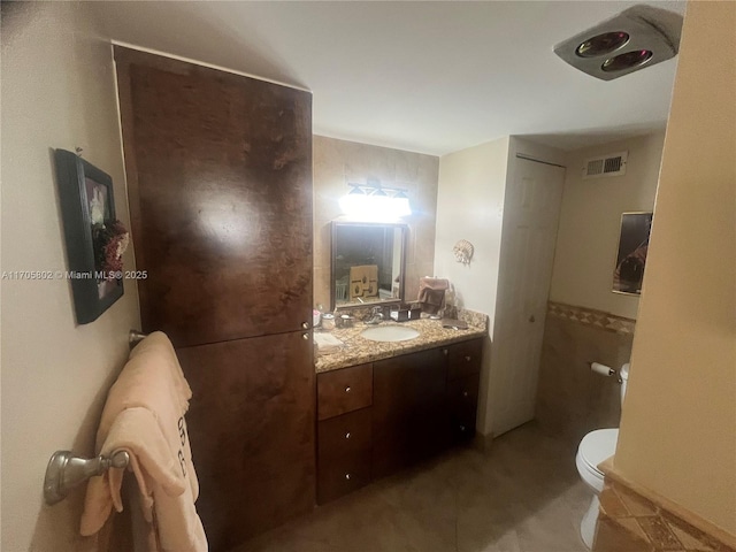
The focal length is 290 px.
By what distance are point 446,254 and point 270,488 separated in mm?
1767

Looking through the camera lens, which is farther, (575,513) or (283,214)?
(575,513)

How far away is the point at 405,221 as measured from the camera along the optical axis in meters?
2.17

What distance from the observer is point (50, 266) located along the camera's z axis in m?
0.49

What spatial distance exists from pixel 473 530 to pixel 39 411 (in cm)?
184

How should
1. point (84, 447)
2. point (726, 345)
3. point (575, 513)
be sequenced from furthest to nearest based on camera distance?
point (575, 513), point (84, 447), point (726, 345)

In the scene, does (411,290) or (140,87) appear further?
(411,290)

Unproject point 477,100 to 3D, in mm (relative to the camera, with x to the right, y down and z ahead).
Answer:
(485, -774, 1298)

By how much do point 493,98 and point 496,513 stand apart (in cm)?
209

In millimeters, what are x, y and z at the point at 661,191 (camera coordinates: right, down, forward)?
(539, -155, 540)

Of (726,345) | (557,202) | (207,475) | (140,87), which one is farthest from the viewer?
(557,202)

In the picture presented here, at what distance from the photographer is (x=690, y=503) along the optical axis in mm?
537

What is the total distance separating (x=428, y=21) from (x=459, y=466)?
2266mm

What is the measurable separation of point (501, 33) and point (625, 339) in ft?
6.24

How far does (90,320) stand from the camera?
61 cm

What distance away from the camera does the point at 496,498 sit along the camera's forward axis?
5.55 ft

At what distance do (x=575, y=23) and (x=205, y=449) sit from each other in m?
1.92

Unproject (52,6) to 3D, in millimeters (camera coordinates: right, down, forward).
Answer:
(-574, -490, 535)

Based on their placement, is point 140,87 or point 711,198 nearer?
point 711,198

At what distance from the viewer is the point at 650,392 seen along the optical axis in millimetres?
566

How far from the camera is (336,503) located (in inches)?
64.4

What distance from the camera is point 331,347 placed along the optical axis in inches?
62.2

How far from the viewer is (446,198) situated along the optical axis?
2.20m
